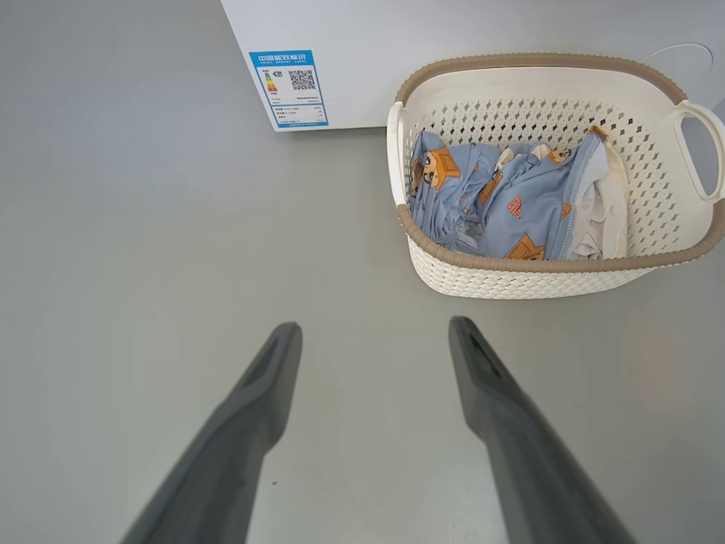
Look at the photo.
> which is deeper the blue label near [290, 87] or the spot at pixel [247, 78]
the spot at pixel [247, 78]
> depth from camera for the basket near [553, 264]
In cm, please. A rough figure will do.
27 centimetres
> Is distance camera to the spot at pixel [322, 453] smaller than 70 centimetres?
yes
> Relative to the camera, is the spot at pixel [273, 189] farther off than the spot at pixel [66, 100]?
no
> please estimate depth for the spot at pixel [590, 380]
In cm, please. A rough figure will do.
36 centimetres
> Tell me the distance from the camera to the spot at pixel [569, 145]. In cm, please. A rough figure will do.
41 centimetres
> distance camera the spot at pixel [539, 268]
In cm, please. A rough figure will do.
27 centimetres
> Measure the straight-line distance from the blue label near [290, 87] to the basket near [553, 264]. In cm, please. A rough figure will do.
32 centimetres
